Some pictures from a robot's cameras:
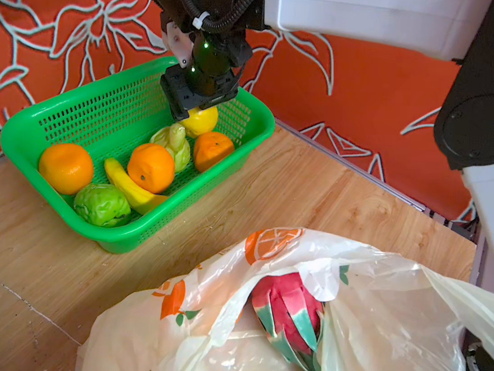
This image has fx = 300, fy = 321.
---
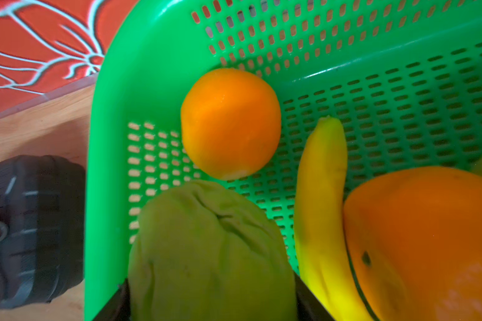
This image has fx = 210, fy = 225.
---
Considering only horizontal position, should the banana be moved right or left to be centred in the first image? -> Right.
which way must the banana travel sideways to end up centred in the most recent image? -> Left.
